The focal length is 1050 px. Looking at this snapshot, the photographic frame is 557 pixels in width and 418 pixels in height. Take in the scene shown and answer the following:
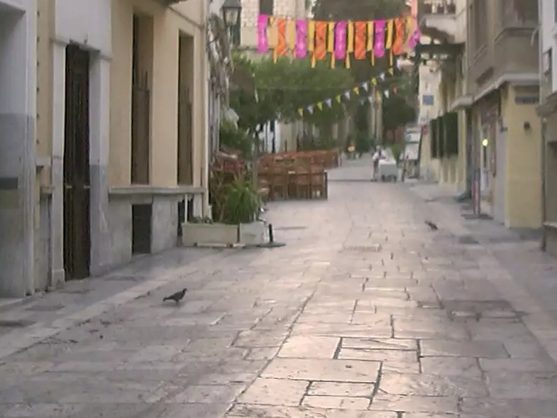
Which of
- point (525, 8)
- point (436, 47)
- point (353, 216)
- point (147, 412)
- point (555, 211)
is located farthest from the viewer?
point (436, 47)

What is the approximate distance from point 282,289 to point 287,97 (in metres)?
37.8

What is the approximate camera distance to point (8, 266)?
491 inches

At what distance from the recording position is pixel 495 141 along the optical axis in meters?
24.9

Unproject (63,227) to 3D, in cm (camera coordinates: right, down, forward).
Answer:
(-289, 24, 1418)

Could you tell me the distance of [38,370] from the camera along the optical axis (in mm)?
8731

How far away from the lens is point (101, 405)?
7432 mm

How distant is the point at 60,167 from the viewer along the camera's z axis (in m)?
13.6

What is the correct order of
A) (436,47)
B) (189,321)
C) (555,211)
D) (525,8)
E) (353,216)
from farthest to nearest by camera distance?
(436,47)
(353,216)
(525,8)
(555,211)
(189,321)

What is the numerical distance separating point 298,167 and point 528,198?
47.0 ft

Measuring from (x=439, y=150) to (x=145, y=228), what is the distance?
77.5 ft

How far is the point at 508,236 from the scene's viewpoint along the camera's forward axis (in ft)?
68.4

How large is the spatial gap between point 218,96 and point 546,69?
678 inches

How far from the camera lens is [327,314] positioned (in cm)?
1137

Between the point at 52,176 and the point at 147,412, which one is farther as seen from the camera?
the point at 52,176

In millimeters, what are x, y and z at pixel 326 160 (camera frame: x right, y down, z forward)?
(2092, -2125, 45946)

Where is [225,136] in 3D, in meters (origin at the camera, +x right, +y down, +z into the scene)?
(-1.81, -2.50, 36.13)

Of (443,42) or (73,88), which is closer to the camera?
(73,88)

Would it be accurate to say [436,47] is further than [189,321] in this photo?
Yes

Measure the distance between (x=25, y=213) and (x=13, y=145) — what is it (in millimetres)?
811

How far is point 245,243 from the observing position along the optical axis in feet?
63.6

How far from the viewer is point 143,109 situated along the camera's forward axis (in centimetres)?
1806

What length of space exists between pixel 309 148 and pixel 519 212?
41.8 metres
